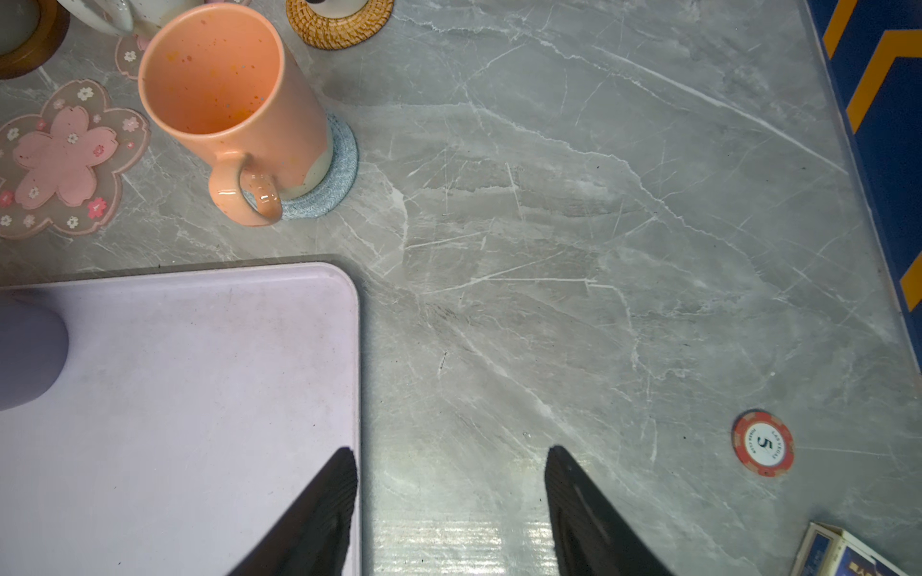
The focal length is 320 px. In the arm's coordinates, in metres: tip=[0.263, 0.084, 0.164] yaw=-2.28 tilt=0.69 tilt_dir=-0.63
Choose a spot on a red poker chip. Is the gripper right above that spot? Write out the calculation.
Red poker chip: pixel (763, 440)
Going straight down, the gripper lands at: (461, 398)
Offset right in the picture ≈ 0.212 m
Offset up in the picture ≈ -0.028 m
Picture right, in the arm's axes = (cos(yaw), sin(yaw)) = (cos(-2.28), sin(-2.28)) = (-0.651, -0.759)
Picture up, in the arm's axes = (-sin(yaw), cos(yaw)) = (0.759, -0.651)
Move = offset right × picture right + offset up × picture up = 0.212 × (-0.651, -0.759) + (-0.028) × (0.759, -0.651) = (-0.159, -0.143) m
New position = tip + move = (0.263, 0.084) + (-0.159, -0.143) = (0.104, -0.059) m
Distance to move = √((-0.159)² + (-0.143)²) = 0.214 m
Lined up (within 0.02 m)? 0.214 ≥ 0.02, so no
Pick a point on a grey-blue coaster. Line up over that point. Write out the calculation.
Grey-blue coaster: pixel (312, 205)
Going straight down, the gripper lands at: (461, 398)
Offset right in the picture ≈ -0.125 m
Offset up in the picture ≈ 0.147 m
Picture right, in the arm's axes = (cos(yaw), sin(yaw)) = (cos(-2.28), sin(-2.28)) = (-0.651, -0.759)
Picture up, in the arm's axes = (-sin(yaw), cos(yaw)) = (0.759, -0.651)
Move = offset right × picture right + offset up × picture up = -0.125 × (-0.651, -0.759) + 0.147 × (0.759, -0.651) = (0.193, -0.001) m
New position = tip + move = (0.263, 0.084) + (0.193, -0.001) = (0.456, 0.083) m
Distance to move = √(0.193² + (-0.001)²) = 0.193 m
Lined up before moving (within 0.02 m)? 0.193 ≥ 0.02, so no
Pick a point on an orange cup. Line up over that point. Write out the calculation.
Orange cup: pixel (222, 82)
Going straight down, the gripper lands at: (461, 398)
Offset right in the picture ≈ -0.172 m
Offset up in the picture ≈ 0.215 m
Picture right, in the arm's axes = (cos(yaw), sin(yaw)) = (cos(-2.28), sin(-2.28)) = (-0.651, -0.759)
Picture up, in the arm's axes = (-sin(yaw), cos(yaw)) = (0.759, -0.651)
Move = offset right × picture right + offset up × picture up = -0.172 × (-0.651, -0.759) + 0.215 × (0.759, -0.651) = (0.275, -0.009) m
New position = tip + move = (0.263, 0.084) + (0.275, -0.009) = (0.538, 0.075) m
Distance to move = √(0.275² + (-0.009)²) = 0.275 m
Lined up before moving (within 0.02 m)? 0.275 ≥ 0.02, so no
